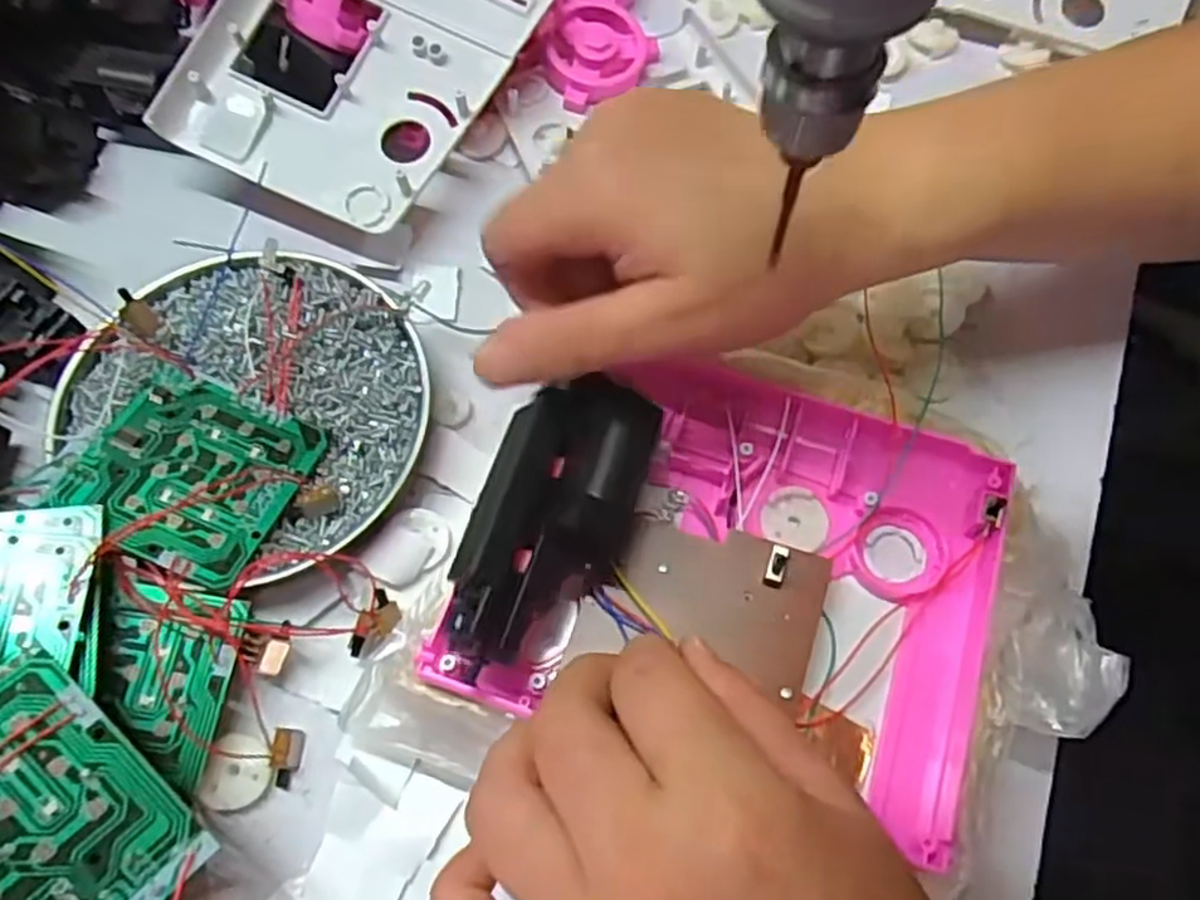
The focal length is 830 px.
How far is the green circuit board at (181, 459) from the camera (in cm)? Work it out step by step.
Endpoints: (106, 424), (277, 524)
Actual size ~ 7.0 cm
Size in the image = sqrt((277 - 106)**2 + (524 - 424)**2) = 198 px
Depth = focal length * actual size / size in the image = 830 * 7.0 / 198 = 29.3 cm
